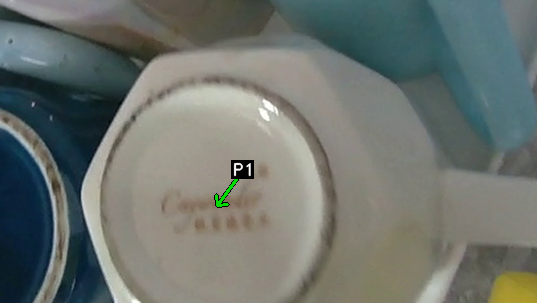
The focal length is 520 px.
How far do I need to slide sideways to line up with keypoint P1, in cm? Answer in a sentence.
Laterally, keypoint P1 lies away from the gripper tips by 0.5 centimetres to the left.

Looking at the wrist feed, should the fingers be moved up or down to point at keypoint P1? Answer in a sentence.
In the wrist camera image, pointing straight at keypoint P1 requires the gripper to move up.

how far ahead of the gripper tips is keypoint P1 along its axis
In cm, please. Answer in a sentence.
Counting only the direction the gripper points, keypoint P1 is ahead of the jaw tips by 0.9 centimetres.

